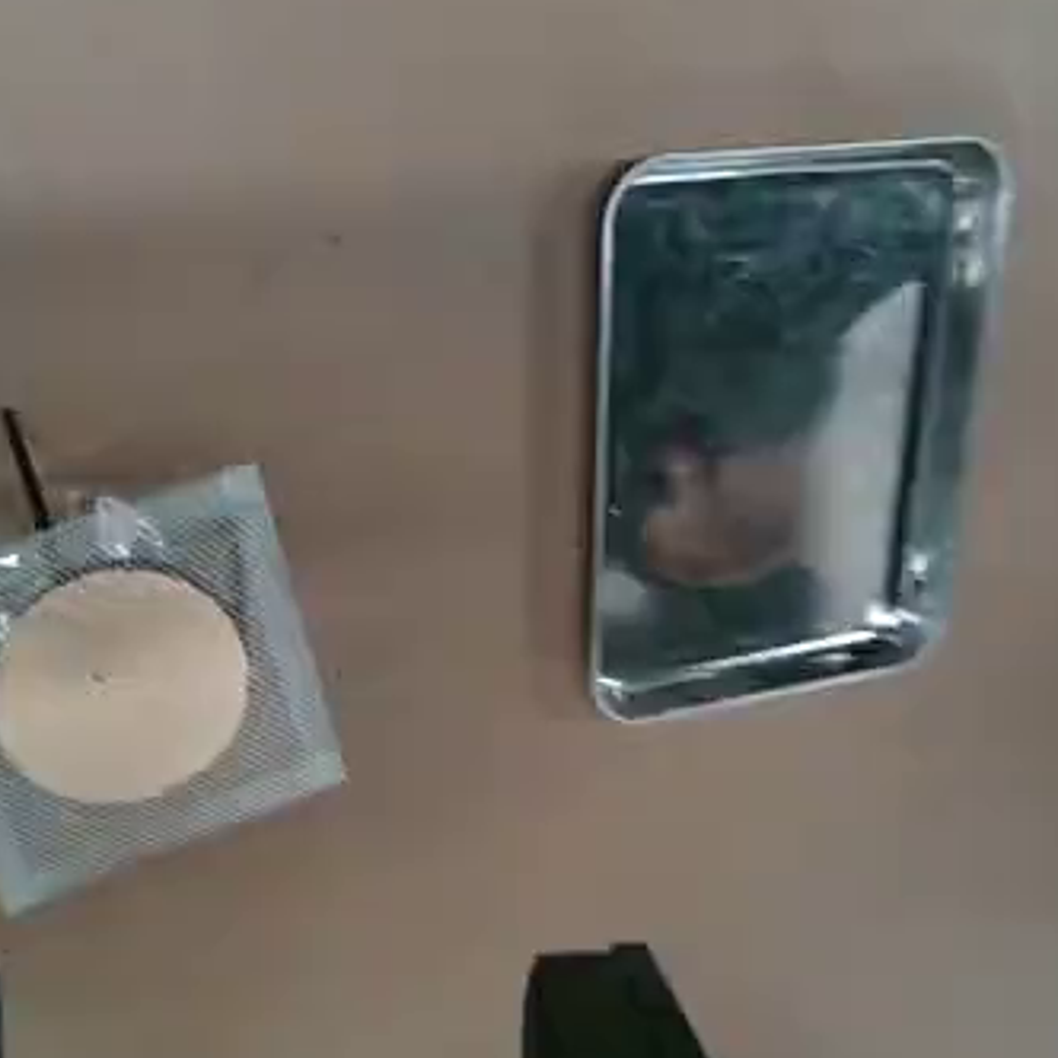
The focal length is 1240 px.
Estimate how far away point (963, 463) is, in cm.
61.4
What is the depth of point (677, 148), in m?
0.523
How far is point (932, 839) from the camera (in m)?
0.724
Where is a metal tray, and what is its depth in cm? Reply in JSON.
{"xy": [798, 294], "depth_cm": 56.7}
